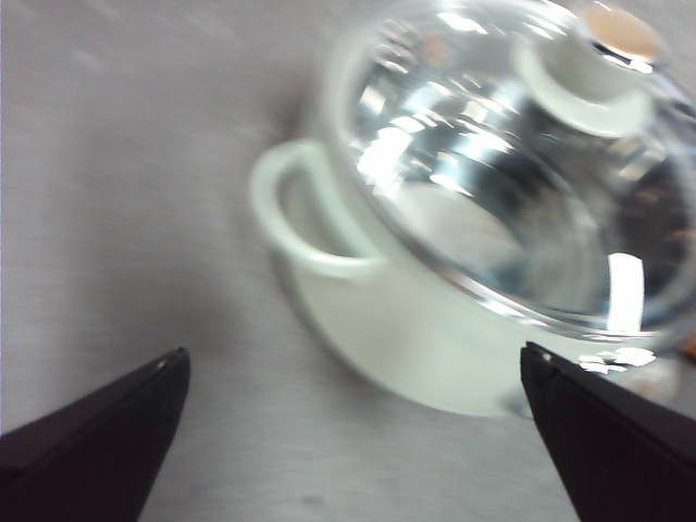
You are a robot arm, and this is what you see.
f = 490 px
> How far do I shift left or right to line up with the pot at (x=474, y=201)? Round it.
10 cm to the right
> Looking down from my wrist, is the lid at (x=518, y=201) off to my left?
No
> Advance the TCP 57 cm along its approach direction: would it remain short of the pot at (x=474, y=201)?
No
